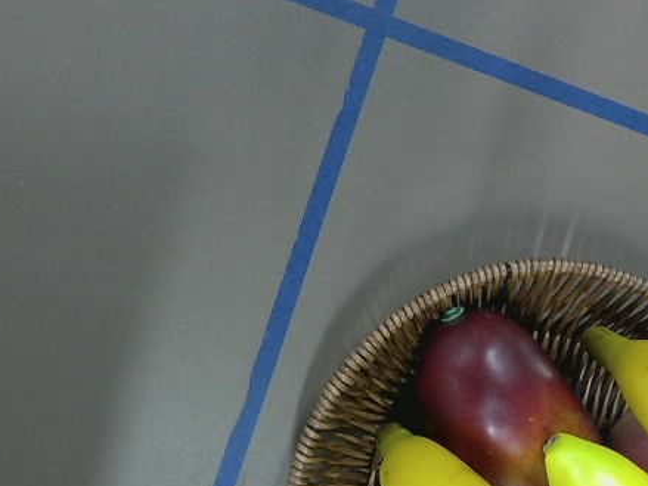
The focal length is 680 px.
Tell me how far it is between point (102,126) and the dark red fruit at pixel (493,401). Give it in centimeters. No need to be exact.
21 cm

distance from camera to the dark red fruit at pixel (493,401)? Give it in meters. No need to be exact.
0.28 m

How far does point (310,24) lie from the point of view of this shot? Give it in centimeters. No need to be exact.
32 cm

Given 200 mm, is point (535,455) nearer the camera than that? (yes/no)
no

